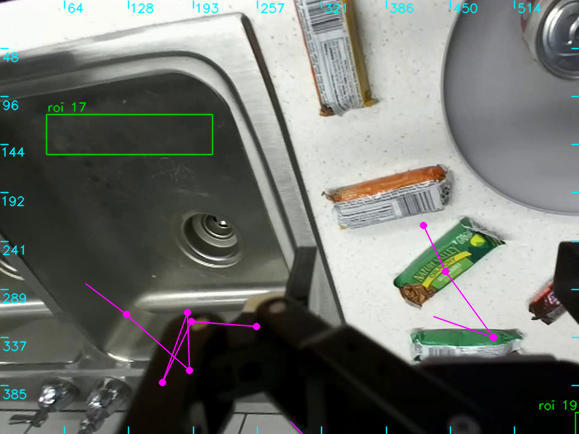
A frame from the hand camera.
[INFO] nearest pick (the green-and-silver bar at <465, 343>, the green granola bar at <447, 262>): The green granola bar
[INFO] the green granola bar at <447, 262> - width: 4.6 cm
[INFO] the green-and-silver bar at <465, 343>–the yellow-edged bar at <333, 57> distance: 36.7 cm
